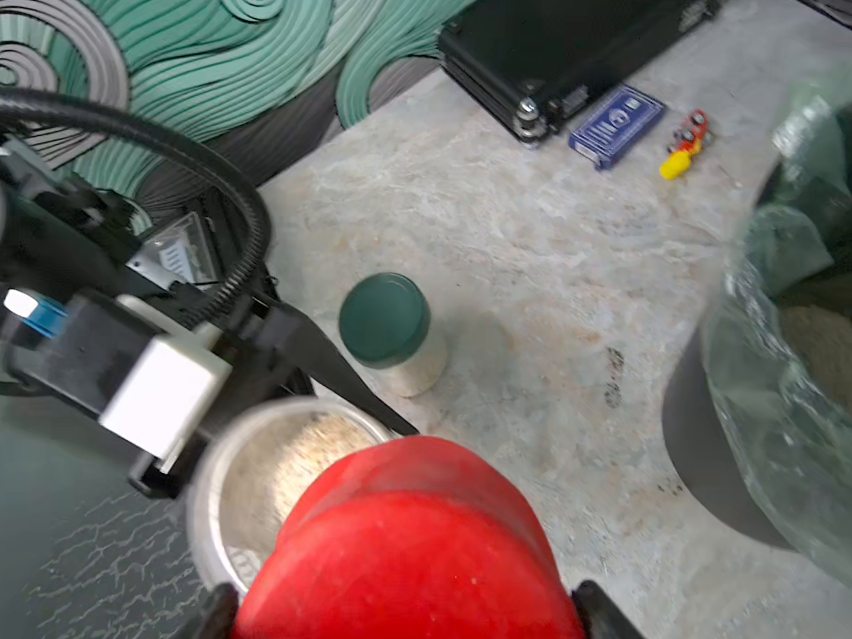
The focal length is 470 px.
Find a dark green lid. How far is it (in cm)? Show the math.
Position in the image: (383, 311)
Endpoints: (359, 283), (408, 357)
Apparent span = √((408 - 359)² + (357 - 283)²) = 89 px
Actual span ≈ 8.0 cm
Depth = focal length · actual span / apparent span = 470 · 8.0 / 89 = 42.2 cm
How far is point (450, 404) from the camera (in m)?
0.49
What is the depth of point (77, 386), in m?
0.14
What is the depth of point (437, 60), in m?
0.72
